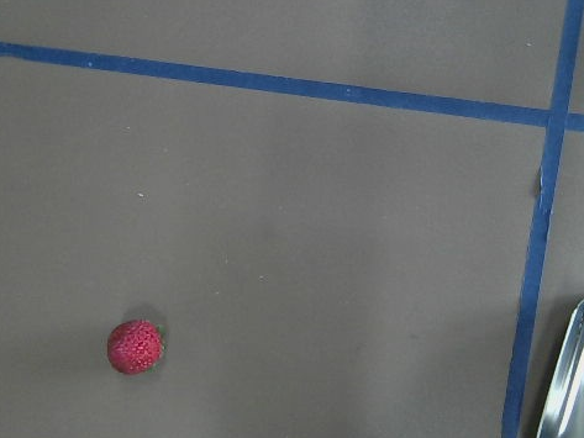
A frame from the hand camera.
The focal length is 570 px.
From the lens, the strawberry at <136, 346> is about 332mm away.
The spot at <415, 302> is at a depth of 331mm.
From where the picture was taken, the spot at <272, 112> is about 350mm away.
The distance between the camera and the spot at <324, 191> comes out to 342mm.
